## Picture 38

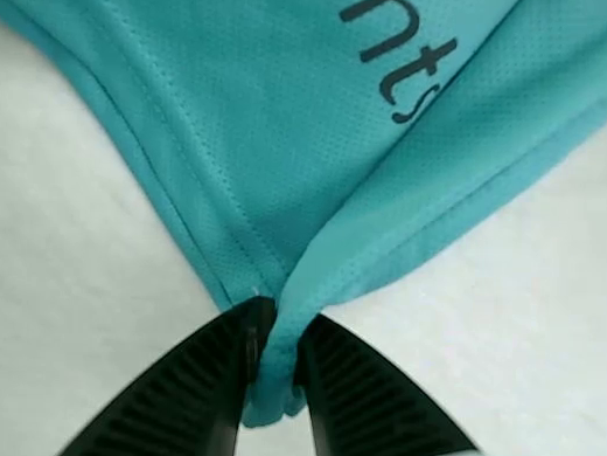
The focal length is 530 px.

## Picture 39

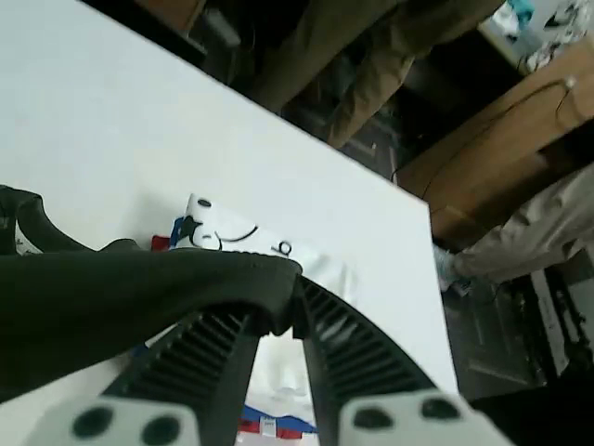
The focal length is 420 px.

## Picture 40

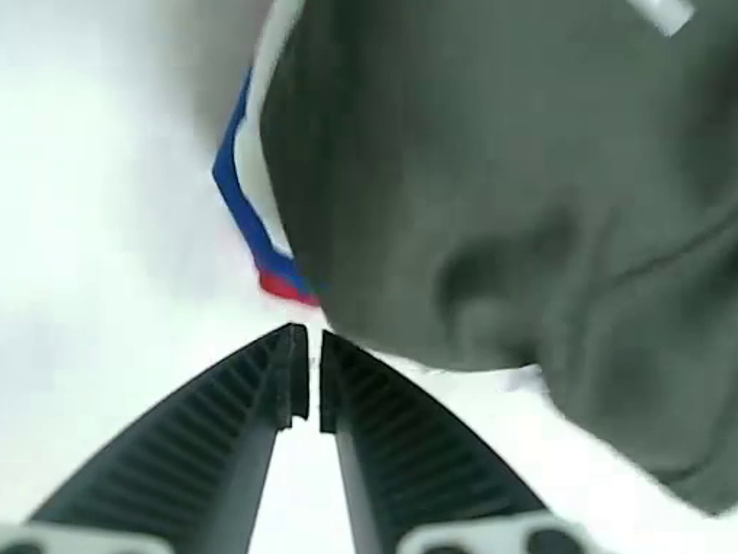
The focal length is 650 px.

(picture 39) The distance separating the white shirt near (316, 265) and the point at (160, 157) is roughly 17.9 cm.
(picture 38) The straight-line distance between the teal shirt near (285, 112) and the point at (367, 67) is 2.2 cm.
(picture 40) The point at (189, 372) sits 21.4 cm from the camera.
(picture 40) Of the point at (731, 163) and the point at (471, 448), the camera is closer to the point at (471, 448).
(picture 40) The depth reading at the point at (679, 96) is 11.4 cm.
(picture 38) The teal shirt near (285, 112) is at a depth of 13.1 cm.
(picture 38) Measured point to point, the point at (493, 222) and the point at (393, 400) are 6.5 cm apart.
